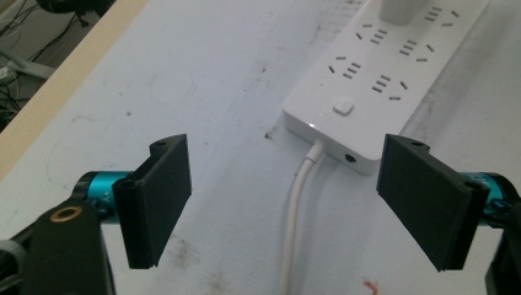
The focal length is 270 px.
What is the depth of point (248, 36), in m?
0.295
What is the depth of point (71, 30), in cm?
147.2
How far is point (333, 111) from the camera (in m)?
0.202
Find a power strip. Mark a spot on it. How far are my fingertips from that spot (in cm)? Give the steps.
Where the fingertips would meet: at (283, 165), depth ≈ 11.4 cm
Power strip: at (352, 102), depth ≈ 20.1 cm
Forward = object depth - fingertip depth = 20.1 - 11.4 = 8.7 cm
Right of the fingertips ≈ 5.9 cm
Down from the fingertips ≈ -4.1 cm
Total distance = √(forward² + right² + down²) = √(8.7² + 5.9² + (-4.1)²) = 11.3 cm
